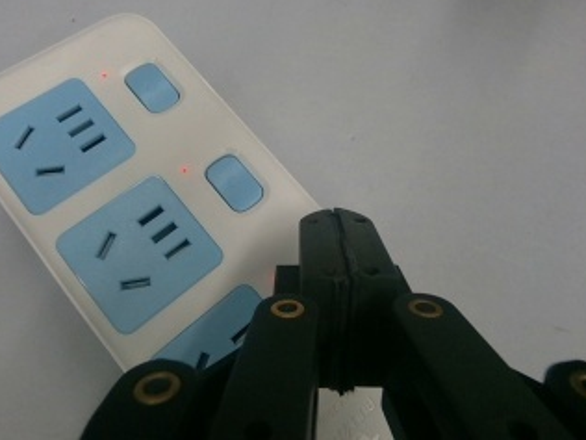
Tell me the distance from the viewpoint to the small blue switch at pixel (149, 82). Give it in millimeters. Roughly 129 millimeters.
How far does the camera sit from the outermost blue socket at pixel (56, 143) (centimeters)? Roughly 11.9 centimeters.
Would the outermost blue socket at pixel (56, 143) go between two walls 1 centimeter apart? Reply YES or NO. NO.
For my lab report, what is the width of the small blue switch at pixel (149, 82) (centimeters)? Roughly 1.1 centimeters.
